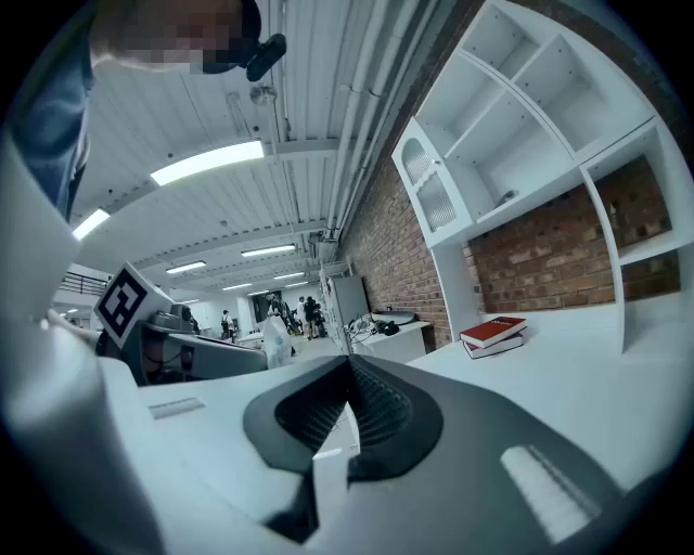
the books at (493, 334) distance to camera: 47cm.
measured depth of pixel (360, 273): 305cm.
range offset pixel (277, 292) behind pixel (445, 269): 347cm.
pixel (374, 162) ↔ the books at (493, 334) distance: 195cm.
